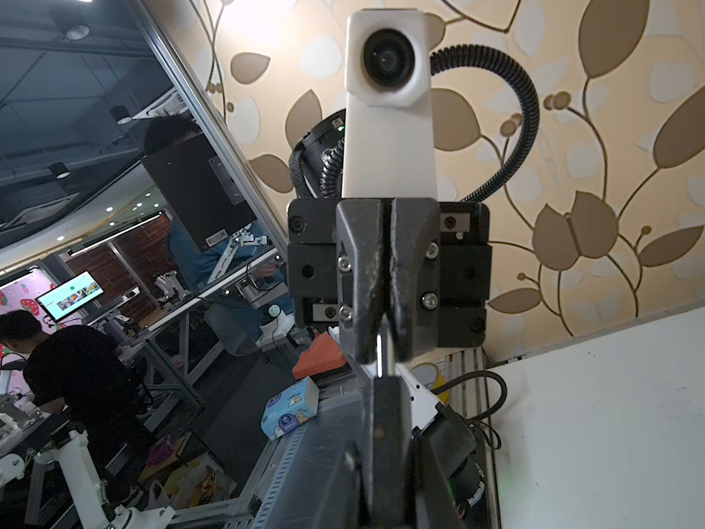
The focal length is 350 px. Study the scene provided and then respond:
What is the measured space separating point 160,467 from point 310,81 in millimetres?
2446

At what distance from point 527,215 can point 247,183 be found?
577 mm

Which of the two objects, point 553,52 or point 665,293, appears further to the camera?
point 665,293

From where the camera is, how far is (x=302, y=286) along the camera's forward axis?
185 millimetres

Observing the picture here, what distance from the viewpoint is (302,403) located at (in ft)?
2.95

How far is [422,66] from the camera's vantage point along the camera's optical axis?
14.0 centimetres

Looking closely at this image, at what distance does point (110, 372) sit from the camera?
7.759 feet

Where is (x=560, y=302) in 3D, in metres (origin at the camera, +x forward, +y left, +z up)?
(0.695, -0.442, -0.076)

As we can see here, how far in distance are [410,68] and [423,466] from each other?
0.14 m

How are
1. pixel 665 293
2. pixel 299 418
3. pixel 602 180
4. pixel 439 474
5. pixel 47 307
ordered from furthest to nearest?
pixel 47 307 → pixel 299 418 → pixel 665 293 → pixel 602 180 → pixel 439 474

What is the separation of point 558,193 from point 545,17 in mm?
272

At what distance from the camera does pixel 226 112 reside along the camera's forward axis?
73.1 cm

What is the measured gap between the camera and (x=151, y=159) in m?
0.81

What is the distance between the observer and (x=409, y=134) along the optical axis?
16.2 centimetres

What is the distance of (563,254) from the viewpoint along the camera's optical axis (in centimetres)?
65.5

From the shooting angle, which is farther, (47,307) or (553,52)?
(47,307)

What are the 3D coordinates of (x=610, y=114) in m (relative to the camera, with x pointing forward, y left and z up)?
(0.540, -0.436, 0.237)

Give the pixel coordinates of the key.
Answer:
(379,352)
